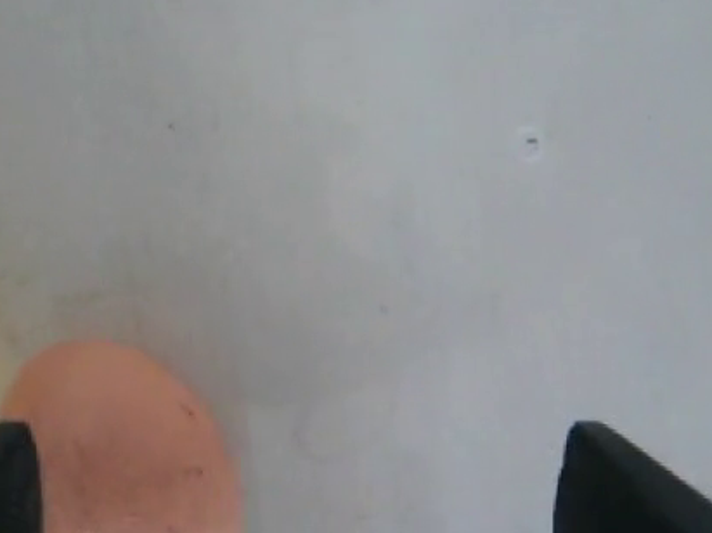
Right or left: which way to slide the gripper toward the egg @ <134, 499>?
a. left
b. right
a
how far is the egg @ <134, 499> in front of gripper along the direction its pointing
0.6 in
